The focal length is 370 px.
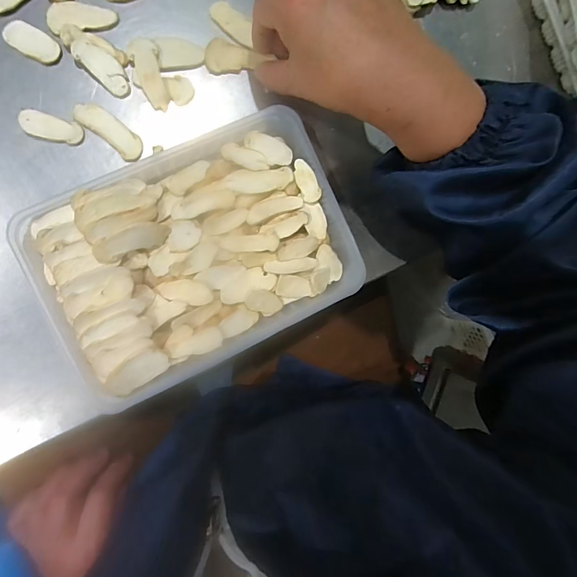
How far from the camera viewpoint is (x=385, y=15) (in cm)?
21.1

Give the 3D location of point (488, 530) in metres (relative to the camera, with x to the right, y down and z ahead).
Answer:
(0.087, 0.106, 0.183)

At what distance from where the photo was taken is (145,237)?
10.17 inches

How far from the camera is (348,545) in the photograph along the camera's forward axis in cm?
18.7

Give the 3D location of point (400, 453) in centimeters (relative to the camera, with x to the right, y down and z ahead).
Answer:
(6.2, 9.3, 22.6)

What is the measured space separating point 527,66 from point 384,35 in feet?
0.823

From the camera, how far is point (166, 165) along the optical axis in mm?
273

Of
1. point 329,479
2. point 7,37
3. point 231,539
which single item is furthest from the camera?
point 7,37

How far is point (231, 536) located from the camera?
19.3 cm

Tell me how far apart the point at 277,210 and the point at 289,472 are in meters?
0.183

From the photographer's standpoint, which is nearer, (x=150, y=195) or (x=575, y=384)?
(x=575, y=384)

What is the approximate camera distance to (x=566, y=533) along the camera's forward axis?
0.173 meters

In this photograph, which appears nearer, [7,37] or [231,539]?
[231,539]

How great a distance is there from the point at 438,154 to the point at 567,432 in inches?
6.49

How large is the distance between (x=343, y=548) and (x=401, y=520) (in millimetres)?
31

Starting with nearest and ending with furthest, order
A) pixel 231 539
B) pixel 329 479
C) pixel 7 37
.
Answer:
pixel 231 539 → pixel 329 479 → pixel 7 37

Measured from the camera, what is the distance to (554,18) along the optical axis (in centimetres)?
34.8

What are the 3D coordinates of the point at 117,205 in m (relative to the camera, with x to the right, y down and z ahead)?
(-0.124, -0.060, 0.254)

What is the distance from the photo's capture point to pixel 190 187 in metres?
0.277

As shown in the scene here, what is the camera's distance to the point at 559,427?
0.219 metres

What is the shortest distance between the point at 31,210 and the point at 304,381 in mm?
325

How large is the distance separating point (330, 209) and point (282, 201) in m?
0.040

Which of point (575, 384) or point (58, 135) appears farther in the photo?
point (58, 135)
